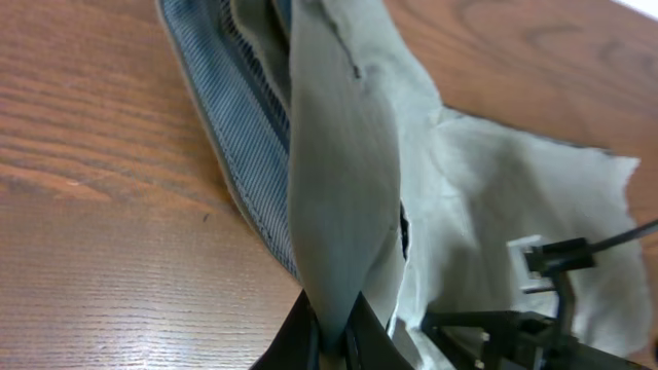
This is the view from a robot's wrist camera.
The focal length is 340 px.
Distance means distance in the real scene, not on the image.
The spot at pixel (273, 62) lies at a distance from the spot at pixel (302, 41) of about 2.8 centimeters.
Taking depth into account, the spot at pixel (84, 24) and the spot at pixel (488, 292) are 40.9 centimeters apart.
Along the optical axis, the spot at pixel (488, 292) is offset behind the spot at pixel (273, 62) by 6.9 centimeters.
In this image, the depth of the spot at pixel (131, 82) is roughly 24.9 centimeters.
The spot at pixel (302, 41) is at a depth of 25.7 centimeters.
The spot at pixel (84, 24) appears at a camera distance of 24.3 centimeters.
